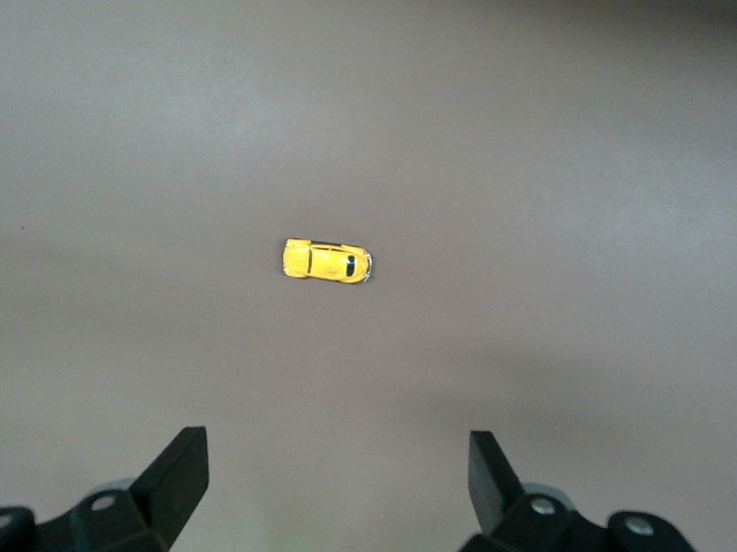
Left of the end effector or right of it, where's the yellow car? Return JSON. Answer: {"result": "left"}
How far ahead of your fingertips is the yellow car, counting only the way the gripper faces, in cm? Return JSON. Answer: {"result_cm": 38.6}
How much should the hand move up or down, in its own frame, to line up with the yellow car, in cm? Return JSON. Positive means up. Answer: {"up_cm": 3.8}
